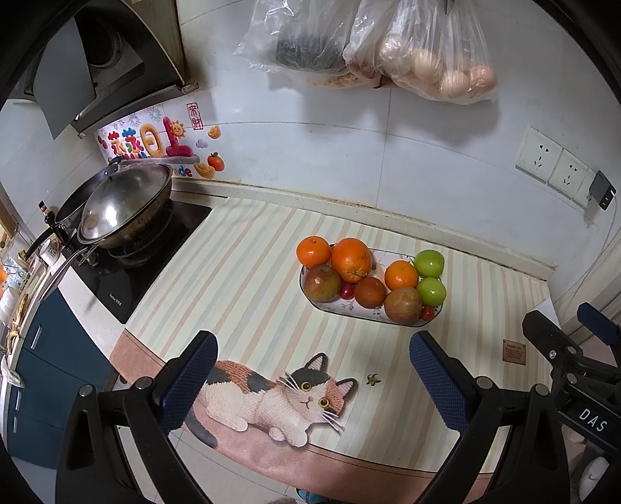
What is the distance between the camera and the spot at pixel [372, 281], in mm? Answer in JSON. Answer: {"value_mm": 397}
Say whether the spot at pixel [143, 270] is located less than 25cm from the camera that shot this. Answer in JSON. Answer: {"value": false}
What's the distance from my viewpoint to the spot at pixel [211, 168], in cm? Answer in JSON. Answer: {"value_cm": 61.8}
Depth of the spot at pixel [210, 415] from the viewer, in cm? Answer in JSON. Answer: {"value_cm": 31.3}
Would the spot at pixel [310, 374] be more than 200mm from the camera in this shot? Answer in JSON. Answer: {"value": true}
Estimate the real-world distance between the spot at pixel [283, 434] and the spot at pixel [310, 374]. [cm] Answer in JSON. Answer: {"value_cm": 11.1}
